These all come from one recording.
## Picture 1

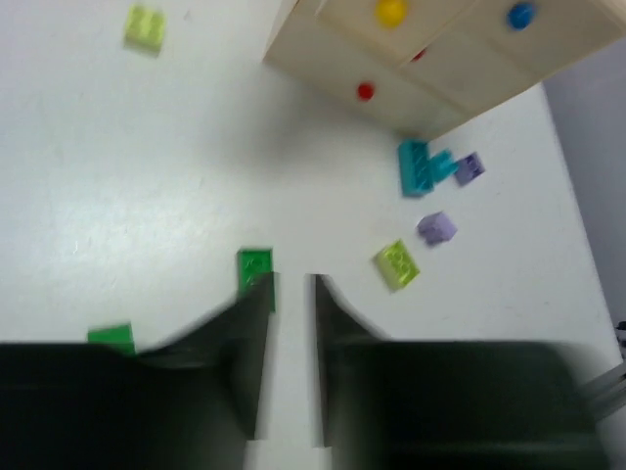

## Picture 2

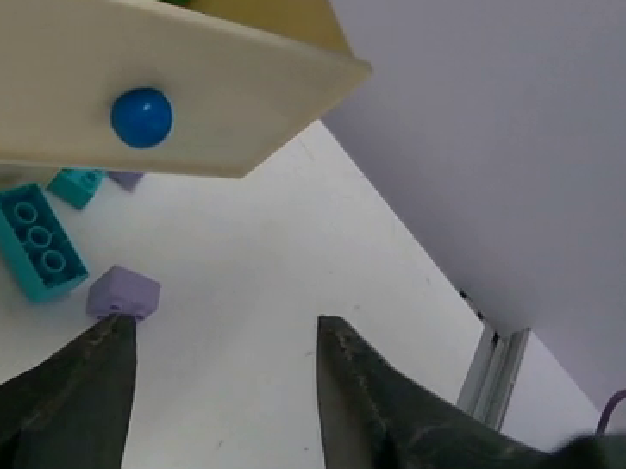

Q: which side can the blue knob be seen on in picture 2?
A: left
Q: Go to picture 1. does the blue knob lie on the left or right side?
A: right
